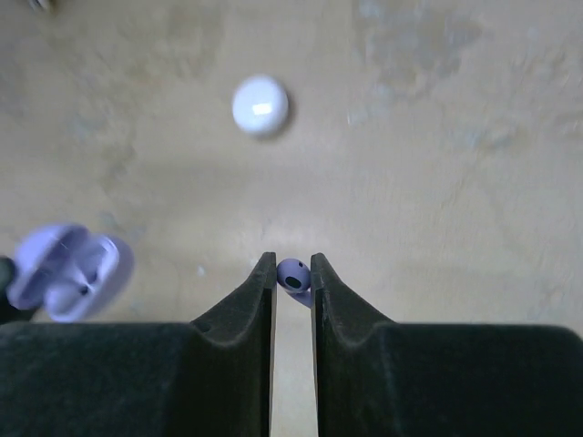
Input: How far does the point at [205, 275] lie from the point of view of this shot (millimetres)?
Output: 323 mm
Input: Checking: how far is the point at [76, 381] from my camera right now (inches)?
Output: 1.2 in
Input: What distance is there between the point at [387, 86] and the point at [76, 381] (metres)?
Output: 0.291 m
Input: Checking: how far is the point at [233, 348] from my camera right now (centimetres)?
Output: 4.5 cm
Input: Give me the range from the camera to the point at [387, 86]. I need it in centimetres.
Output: 28.0 cm
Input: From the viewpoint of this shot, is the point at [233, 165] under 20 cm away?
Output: No
